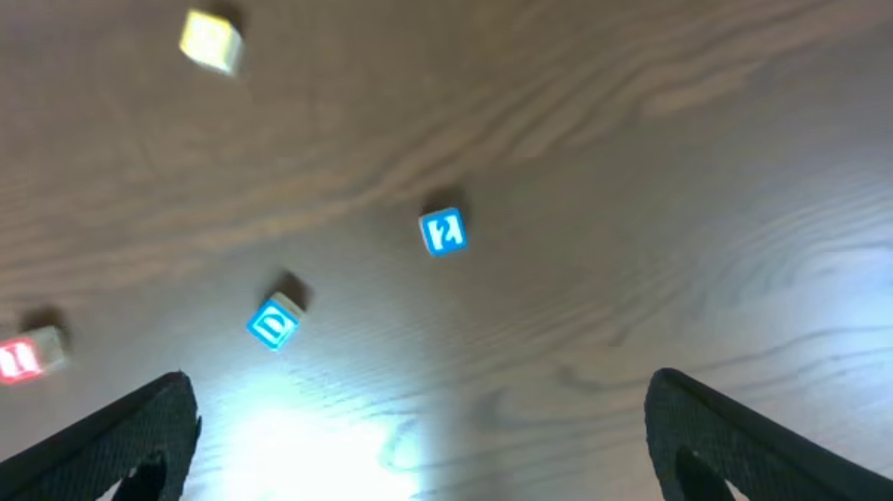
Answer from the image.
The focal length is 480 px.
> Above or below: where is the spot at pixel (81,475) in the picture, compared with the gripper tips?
below
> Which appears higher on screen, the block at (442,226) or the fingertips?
the block at (442,226)
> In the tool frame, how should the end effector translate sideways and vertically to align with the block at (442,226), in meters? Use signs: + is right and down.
0.020, 0.078
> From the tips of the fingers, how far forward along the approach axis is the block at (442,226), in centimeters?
26.6
